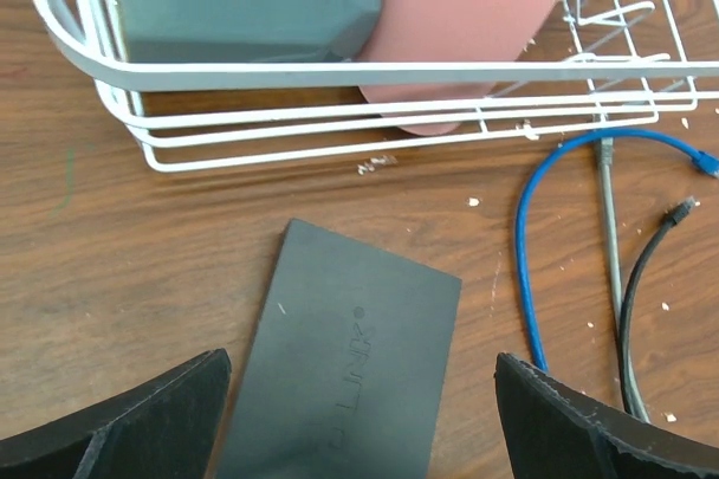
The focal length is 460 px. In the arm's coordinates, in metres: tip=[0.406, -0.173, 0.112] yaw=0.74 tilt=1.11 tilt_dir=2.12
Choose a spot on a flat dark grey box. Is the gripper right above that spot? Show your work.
Flat dark grey box: pixel (344, 403)
Where the gripper would land: (310, 374)
Offset right in the image: about 0.017 m
Offset up in the image: about -0.014 m
Image right, in the arm's axes = (cos(yaw), sin(yaw)) = (cos(0.74), sin(0.74)) = (0.738, 0.674)
Image up, in the arm's axes = (-sin(yaw), cos(yaw)) = (-0.674, 0.738)
Move = offset right * image right + offset up * image up = 0.017 * (0.738, 0.674) + (-0.014) * (-0.674, 0.738) = (0.022, 0.001) m
Goal = tip + move = (0.406, -0.173) + (0.022, 0.001) = (0.428, -0.172) m
Distance to move = sqrt(0.022^2 + 0.001^2) = 0.022 m
Lined up (within 0.02 m)? 0.022 >= 0.02, so no
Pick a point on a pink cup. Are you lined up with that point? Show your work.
Pink cup: pixel (449, 49)
Where the gripper would land: (310, 374)
Offset right in the image: about 0.043 m
Offset up in the image: about 0.141 m
Image right, in the arm's axes = (cos(yaw), sin(yaw)) = (cos(0.74), sin(0.74)) = (0.738, 0.674)
Image up, in the arm's axes = (-sin(yaw), cos(yaw)) = (-0.674, 0.738)
Move = offset right * image right + offset up * image up = 0.043 * (0.738, 0.674) + 0.141 * (-0.674, 0.738) = (-0.063, 0.133) m
Goal = tip + move = (0.406, -0.173) + (-0.063, 0.133) = (0.343, -0.040) m
Distance to move = sqrt((-0.063)^2 + 0.133^2) = 0.147 m
Lined up (within 0.02 m)? 0.147 >= 0.02, so no
